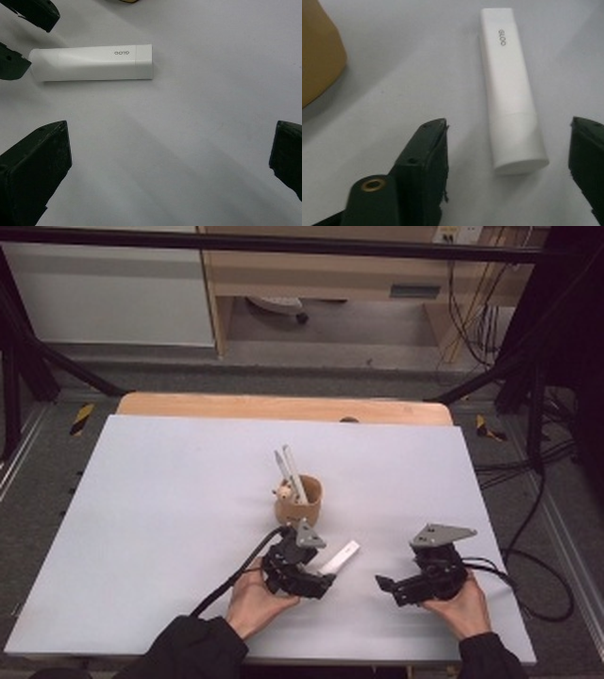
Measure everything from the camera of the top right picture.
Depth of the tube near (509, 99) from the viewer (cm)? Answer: 11.6
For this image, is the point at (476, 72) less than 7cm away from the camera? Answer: no
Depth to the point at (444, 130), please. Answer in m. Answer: 0.093
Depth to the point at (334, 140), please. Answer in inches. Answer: 5.2
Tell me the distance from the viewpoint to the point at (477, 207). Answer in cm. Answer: 11.6
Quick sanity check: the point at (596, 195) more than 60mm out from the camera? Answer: yes
